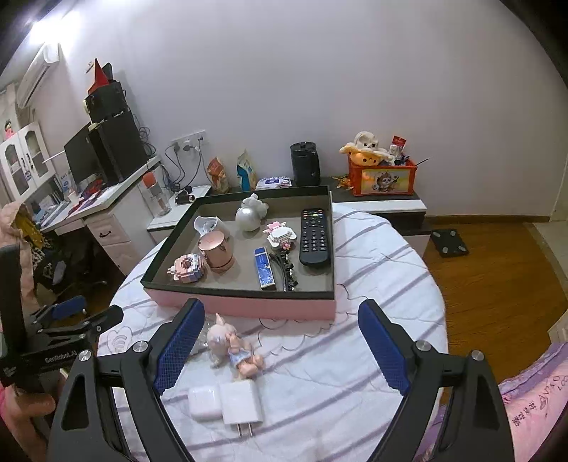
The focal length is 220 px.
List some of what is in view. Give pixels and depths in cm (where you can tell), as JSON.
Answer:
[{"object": "red toy crate", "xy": [381, 176], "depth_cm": 92.7}, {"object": "pink bedspread", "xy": [532, 401]}, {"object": "pink box", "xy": [248, 305], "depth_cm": 25.9}, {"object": "white earbud case", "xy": [204, 403], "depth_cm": 18.4}, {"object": "black jug", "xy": [303, 164], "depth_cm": 102.9}, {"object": "small doll", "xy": [236, 349], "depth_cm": 21.9}]

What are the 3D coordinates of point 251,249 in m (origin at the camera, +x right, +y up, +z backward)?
(-0.050, -0.010, -0.377)

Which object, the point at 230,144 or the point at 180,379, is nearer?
the point at 180,379

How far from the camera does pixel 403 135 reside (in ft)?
3.192

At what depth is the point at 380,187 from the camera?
0.966 metres

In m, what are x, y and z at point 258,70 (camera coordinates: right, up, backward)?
(-0.107, 0.864, -0.844)

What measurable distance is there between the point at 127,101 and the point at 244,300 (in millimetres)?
1502

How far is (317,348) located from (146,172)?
1.327 metres

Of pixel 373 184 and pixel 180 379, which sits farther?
pixel 373 184

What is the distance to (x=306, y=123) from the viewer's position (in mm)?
1020

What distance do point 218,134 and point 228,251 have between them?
1012 mm

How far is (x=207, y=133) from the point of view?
109.0cm

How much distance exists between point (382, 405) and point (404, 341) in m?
0.168

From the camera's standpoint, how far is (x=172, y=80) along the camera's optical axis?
0.863 metres

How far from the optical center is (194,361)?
240 mm

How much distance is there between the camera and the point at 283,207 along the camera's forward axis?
0.428m

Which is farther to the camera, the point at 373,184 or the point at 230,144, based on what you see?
the point at 230,144

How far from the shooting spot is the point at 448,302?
0.878 meters
